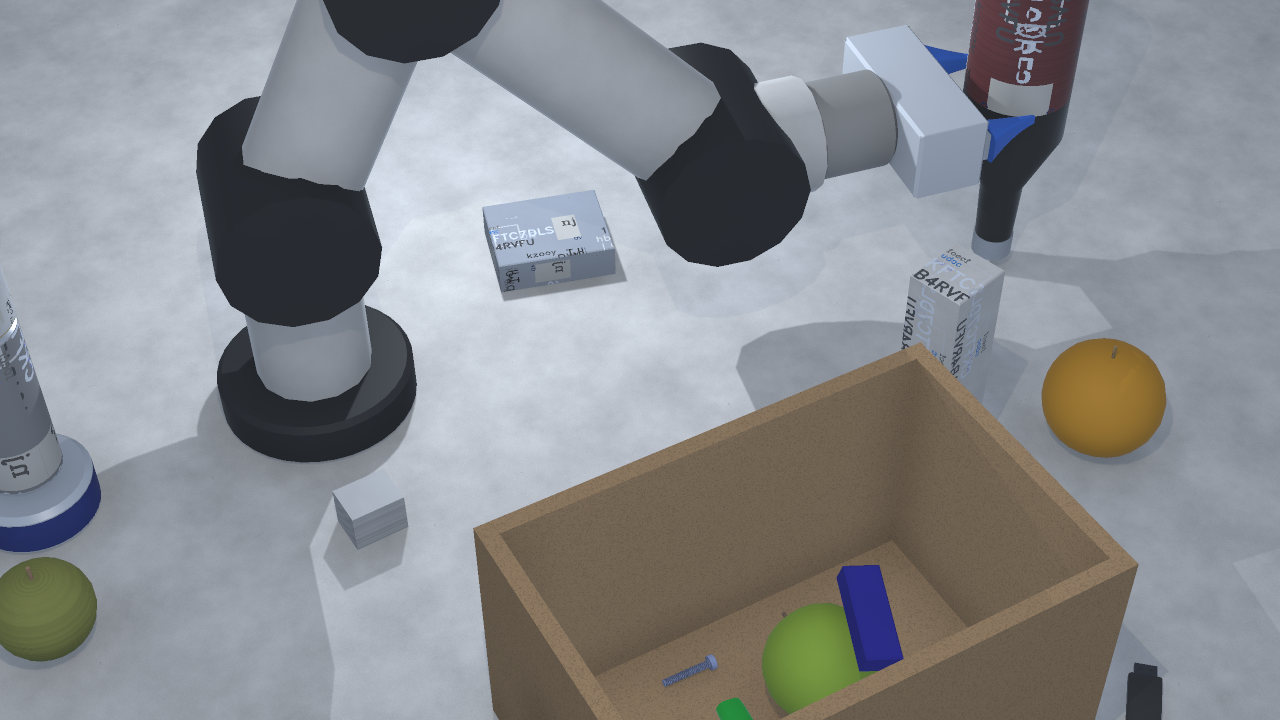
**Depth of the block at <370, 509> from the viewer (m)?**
Roughly 1.20 m

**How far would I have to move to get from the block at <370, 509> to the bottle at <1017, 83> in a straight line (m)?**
Roughly 0.53 m

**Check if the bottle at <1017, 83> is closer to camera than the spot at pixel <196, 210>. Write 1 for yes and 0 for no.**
1

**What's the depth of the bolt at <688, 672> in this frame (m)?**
Roughly 1.13 m

